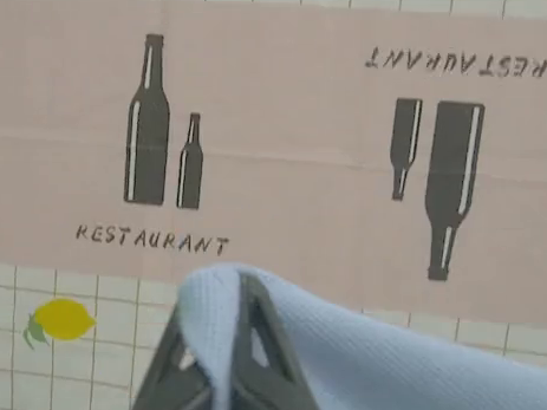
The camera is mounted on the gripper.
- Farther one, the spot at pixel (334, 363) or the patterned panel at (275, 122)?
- The patterned panel at (275, 122) is the farther one.
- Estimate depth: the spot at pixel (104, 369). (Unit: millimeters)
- Somewhere near 643 mm.
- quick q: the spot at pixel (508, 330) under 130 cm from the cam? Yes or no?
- Yes.
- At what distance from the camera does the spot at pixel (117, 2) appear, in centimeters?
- Around 62.9 cm.
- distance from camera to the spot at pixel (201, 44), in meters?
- I'd estimate 0.630 m.
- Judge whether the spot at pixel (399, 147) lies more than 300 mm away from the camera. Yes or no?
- Yes.
